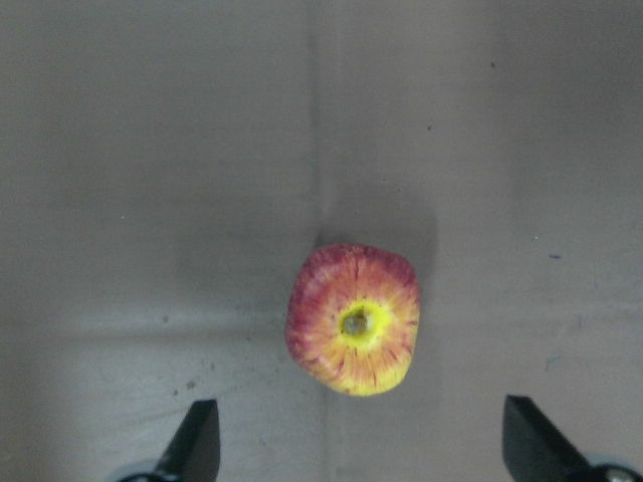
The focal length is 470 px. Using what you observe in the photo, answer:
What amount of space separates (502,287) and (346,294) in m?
0.114

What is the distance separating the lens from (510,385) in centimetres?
27.2

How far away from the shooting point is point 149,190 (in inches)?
10.02

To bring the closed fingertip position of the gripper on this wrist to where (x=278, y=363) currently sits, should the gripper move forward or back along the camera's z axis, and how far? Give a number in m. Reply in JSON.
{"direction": "forward", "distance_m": 0.106}

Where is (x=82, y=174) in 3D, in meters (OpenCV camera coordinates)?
(-0.130, -0.036, 0.253)

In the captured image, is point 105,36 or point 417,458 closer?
point 105,36

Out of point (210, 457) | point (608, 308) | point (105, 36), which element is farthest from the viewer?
point (608, 308)

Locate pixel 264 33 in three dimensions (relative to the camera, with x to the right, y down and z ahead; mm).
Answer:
(-31, -111, 250)

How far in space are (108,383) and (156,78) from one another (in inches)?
6.72

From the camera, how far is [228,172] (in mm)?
255

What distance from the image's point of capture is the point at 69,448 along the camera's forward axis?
10.47 inches

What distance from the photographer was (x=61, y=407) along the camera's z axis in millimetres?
264

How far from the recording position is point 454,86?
25.6 cm

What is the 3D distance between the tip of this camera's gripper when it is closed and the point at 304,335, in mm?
48

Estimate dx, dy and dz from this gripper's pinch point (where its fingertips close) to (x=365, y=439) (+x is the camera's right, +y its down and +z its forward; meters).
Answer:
(0.012, 0.058, 0.112)

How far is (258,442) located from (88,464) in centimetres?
9.8

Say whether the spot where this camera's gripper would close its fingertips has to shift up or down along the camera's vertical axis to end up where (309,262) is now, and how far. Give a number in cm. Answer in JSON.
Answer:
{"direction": "up", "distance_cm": 4.8}

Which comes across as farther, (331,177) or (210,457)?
(331,177)

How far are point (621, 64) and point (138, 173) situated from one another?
27.3 centimetres

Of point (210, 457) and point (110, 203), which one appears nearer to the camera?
point (210, 457)

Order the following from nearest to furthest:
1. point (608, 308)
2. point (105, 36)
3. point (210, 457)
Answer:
point (210, 457) < point (105, 36) < point (608, 308)

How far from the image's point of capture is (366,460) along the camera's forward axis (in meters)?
0.273

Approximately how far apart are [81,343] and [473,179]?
0.779 feet

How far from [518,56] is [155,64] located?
0.647ft

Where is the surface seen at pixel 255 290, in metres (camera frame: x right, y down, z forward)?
(-0.038, 0.028, 0.262)

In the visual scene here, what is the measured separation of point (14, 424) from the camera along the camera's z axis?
264mm

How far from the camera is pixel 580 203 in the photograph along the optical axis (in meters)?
0.264
